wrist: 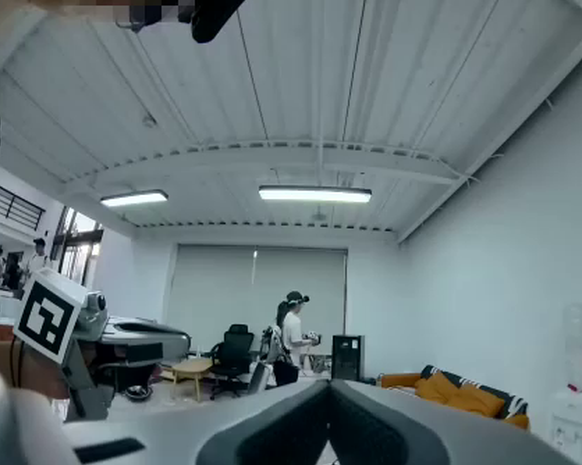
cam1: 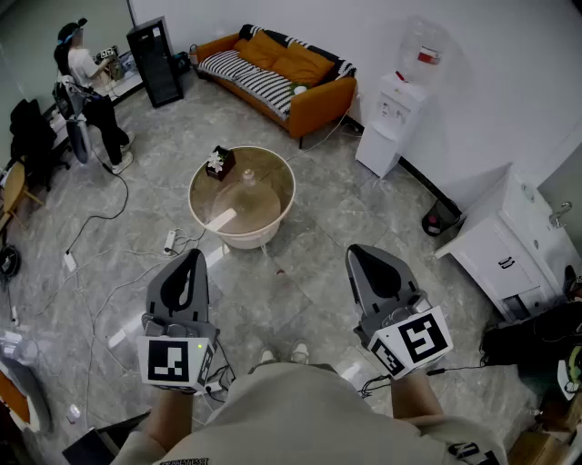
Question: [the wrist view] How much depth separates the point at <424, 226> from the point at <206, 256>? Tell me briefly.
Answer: Something like 5 feet.

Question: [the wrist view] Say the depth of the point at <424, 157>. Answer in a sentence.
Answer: The point at <424, 157> sits about 7 feet away.

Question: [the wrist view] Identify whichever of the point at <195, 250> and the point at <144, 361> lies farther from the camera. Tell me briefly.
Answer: the point at <195, 250>

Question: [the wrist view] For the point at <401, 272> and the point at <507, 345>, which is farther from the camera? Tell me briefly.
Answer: Looks like the point at <401, 272>.

